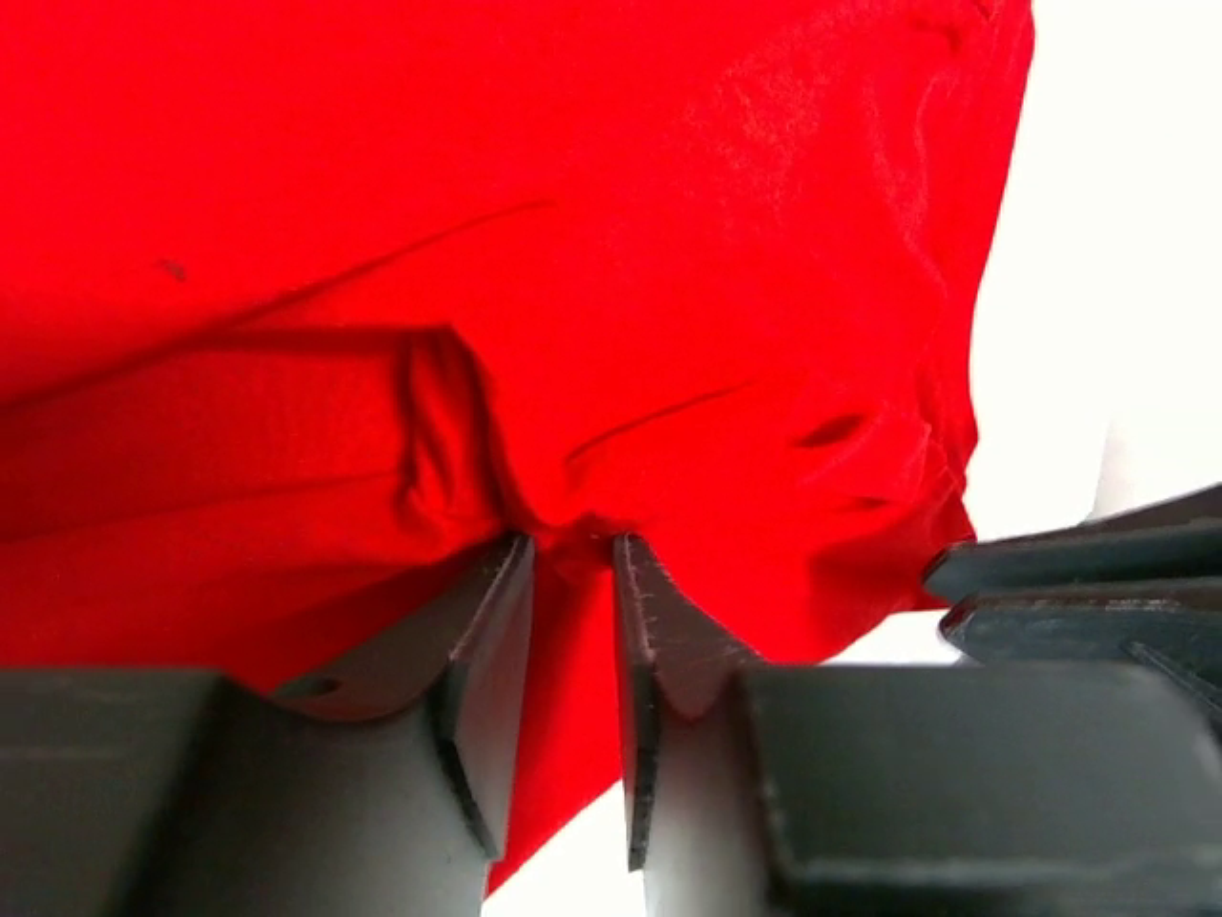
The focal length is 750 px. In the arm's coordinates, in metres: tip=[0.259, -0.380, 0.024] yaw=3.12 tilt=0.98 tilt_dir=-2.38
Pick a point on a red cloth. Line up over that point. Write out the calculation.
Red cloth: pixel (379, 285)
Where the gripper would land: (569, 550)
Error right in the image ~ -0.037 m
Error up in the image ~ 0.052 m
Image right, in the arm's axes = (cos(yaw), sin(yaw)) = (cos(3.12), sin(3.12)) = (-1.000, 0.022)
Image up, in the arm's axes = (-sin(yaw), cos(yaw)) = (-0.022, -1.000)
Move = error right * image right + error up * image up = -0.037 * (-1.000, 0.022) + 0.052 * (-0.022, -1.000) = (0.036, -0.053) m
Goal = tip + move = (0.259, -0.380) + (0.036, -0.053) = (0.295, -0.433) m
Length of the move = sqrt(0.036**2 + (-0.053)**2) = 0.064 m
Lined up before the move (within 0.02 m)? 0.064 >= 0.02, so no
